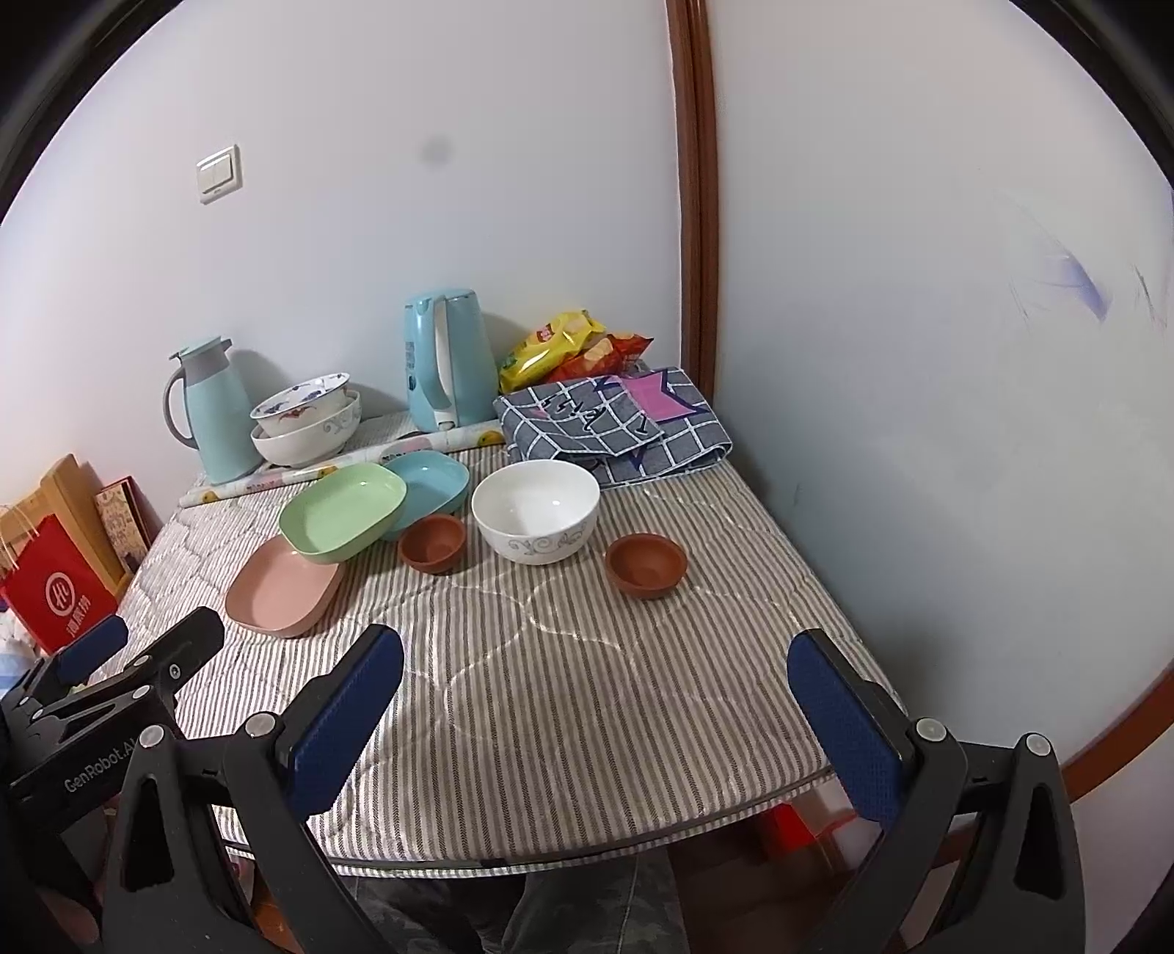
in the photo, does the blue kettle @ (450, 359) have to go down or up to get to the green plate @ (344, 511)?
down

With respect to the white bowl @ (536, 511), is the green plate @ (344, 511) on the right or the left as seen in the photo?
left

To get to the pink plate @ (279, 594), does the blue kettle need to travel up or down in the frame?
down

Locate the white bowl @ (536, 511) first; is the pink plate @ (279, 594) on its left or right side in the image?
left

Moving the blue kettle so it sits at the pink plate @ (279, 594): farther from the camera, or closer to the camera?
closer

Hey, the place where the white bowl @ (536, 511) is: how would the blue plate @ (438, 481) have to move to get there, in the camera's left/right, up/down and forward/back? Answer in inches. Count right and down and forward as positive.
(5.3, 1.4, -2.9)

